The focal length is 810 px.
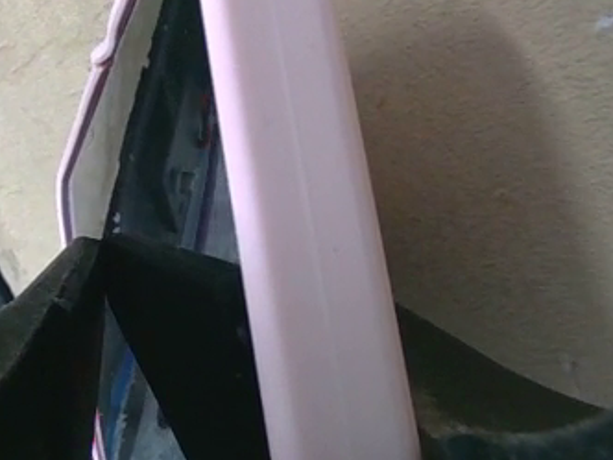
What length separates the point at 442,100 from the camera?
0.123 meters

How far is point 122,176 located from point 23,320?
0.124 feet

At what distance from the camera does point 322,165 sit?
71 mm

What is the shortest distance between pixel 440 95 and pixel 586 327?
40mm

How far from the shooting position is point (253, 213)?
70 mm

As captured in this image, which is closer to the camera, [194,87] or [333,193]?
[333,193]

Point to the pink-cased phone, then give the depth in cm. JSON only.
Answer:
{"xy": [285, 174], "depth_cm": 7.0}

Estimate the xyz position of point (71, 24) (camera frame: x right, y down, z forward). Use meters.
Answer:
(-0.057, -0.049, 0.184)

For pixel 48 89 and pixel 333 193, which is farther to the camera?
pixel 48 89

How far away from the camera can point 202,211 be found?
101mm

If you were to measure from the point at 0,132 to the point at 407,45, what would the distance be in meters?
0.155

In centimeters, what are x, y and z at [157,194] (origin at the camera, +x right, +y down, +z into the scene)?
(-2.2, -0.5, 11.6)

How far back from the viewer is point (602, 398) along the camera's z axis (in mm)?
125

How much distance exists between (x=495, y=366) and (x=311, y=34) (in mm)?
41

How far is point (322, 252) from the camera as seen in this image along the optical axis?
2.76 inches

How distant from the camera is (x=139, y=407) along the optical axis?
132 mm

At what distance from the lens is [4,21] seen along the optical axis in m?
0.206

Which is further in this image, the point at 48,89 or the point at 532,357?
the point at 48,89
